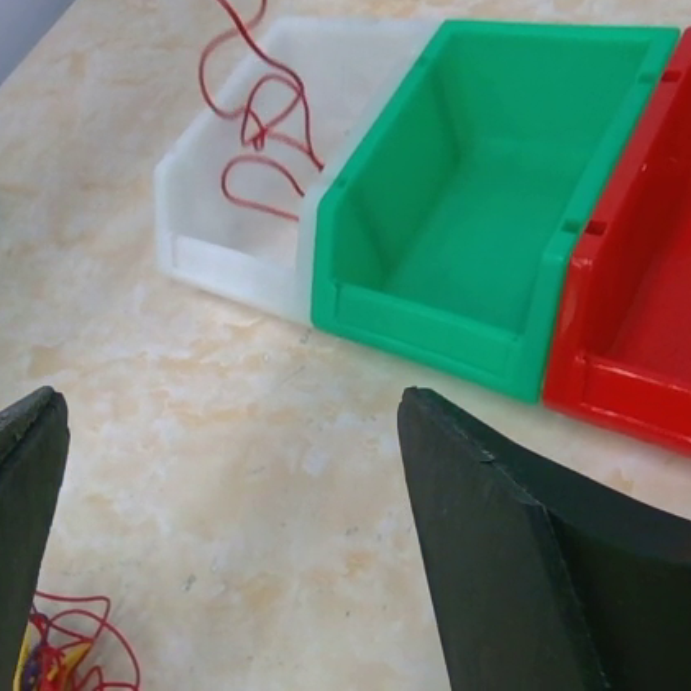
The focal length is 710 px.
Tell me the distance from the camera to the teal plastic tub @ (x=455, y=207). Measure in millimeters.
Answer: 413
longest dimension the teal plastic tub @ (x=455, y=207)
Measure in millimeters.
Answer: 183
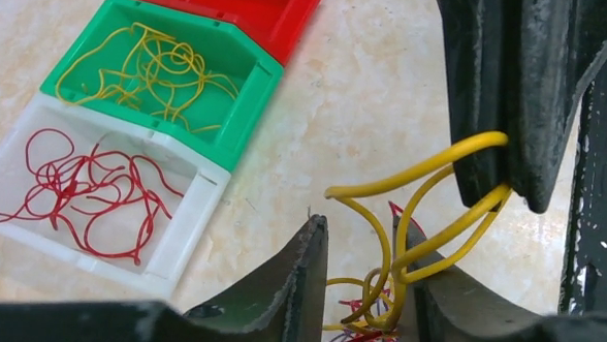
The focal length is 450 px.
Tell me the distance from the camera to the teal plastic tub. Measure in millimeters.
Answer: 449
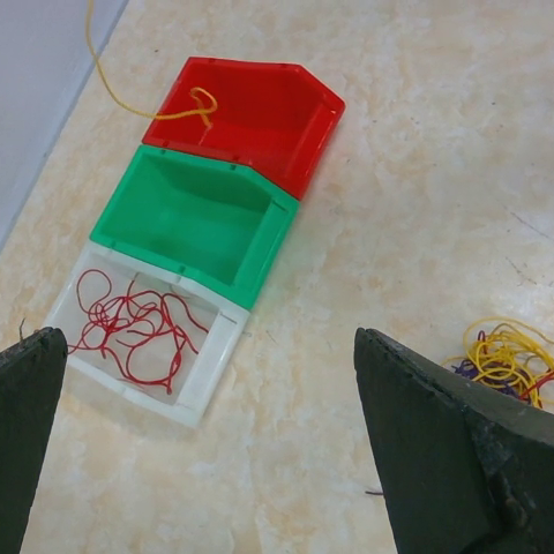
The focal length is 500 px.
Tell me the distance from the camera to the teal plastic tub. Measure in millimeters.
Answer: 572
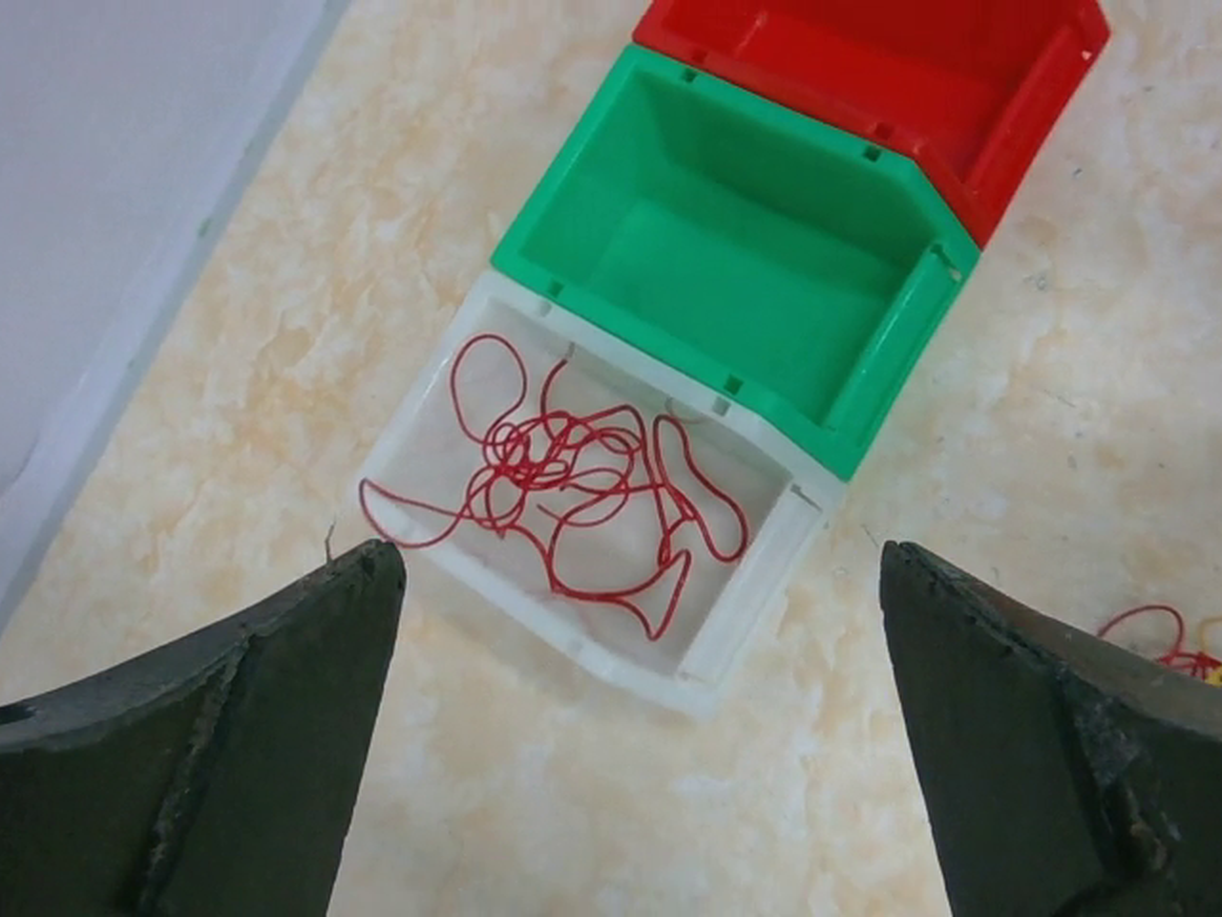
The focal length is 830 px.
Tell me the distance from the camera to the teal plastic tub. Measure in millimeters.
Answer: 423
